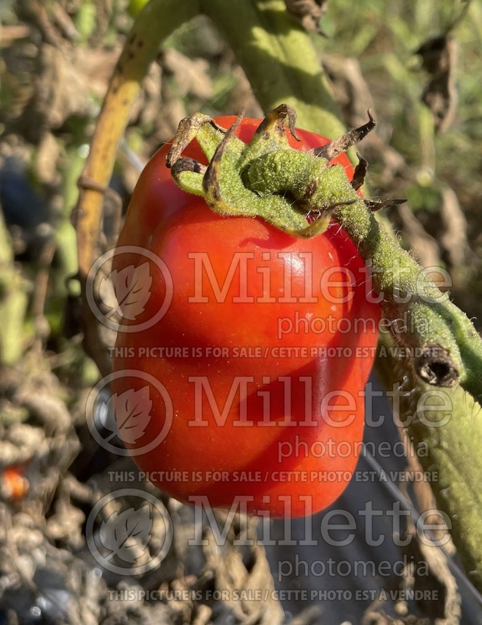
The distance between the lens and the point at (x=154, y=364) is 7.9 inches.
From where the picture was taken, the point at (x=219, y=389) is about 7.8 inches away.
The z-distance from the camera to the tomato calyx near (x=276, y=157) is 7.5 inches.
